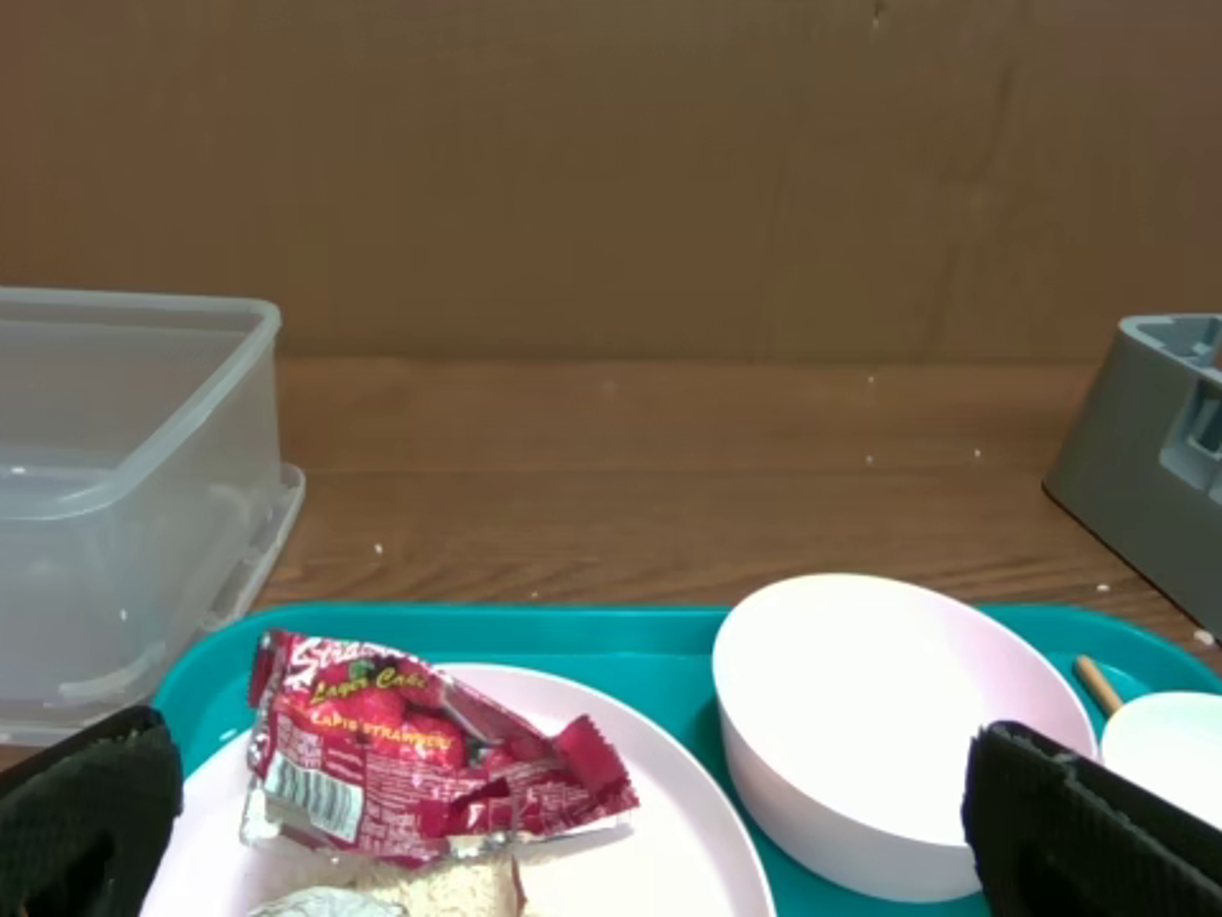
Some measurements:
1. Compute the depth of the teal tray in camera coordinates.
13.6 inches
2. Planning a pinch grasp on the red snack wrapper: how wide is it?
2.2 inches
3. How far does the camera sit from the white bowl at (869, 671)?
12.6 inches
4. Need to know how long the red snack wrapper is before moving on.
4.6 inches
